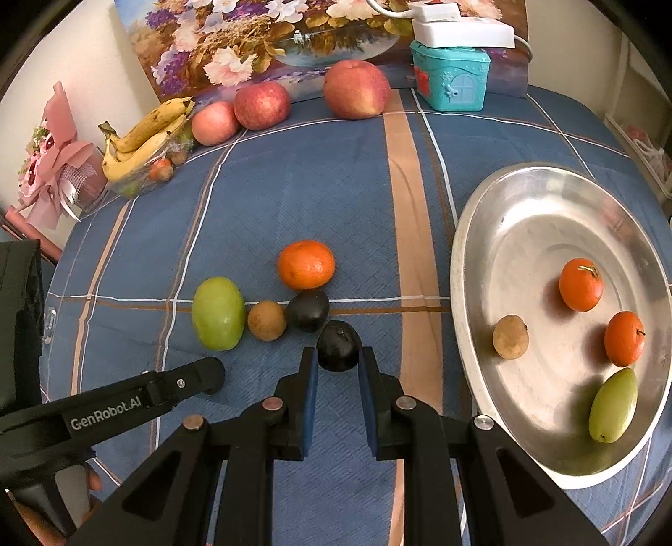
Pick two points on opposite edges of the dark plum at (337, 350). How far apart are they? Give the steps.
Physical span ≈ 2.6 cm
Edges: (332, 371), (344, 322)
Span in the image = √((344 - 332)² + (371 - 322)²) = 50 px
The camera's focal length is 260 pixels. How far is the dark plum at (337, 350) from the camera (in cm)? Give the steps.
Distance = focal length · physical span / span in the image = 260 · 2.6 / 50 = 13.5 cm
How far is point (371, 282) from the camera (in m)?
0.168
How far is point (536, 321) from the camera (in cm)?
13.1
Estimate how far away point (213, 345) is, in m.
0.155
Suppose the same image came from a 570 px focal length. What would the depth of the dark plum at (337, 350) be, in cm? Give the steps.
Distance = focal length · physical span / span in the image = 570 · 2.6 / 50 = 29.6 cm
